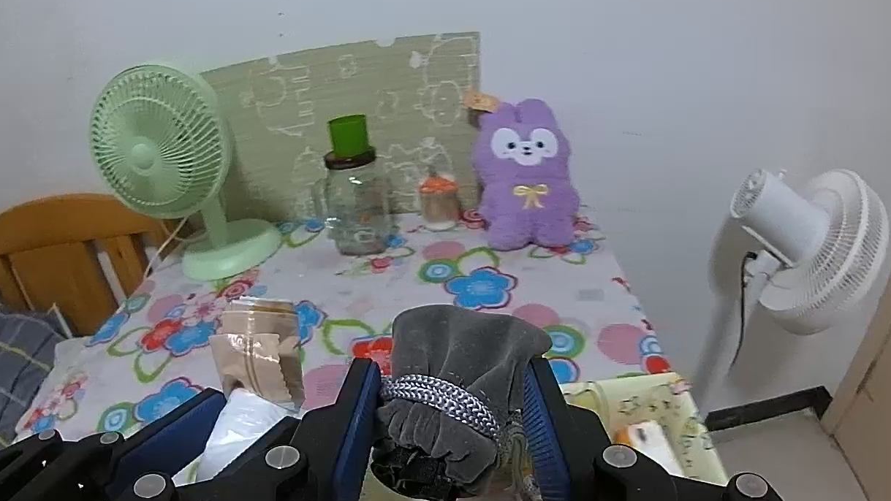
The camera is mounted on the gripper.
[INFO] depth of the purple plush bunny @ 520,153: 59 cm
[INFO] the purple plush bunny @ 520,153 width across: 12 cm
[INFO] the grey drawstring pouch @ 446,418 camera distance: 10 cm
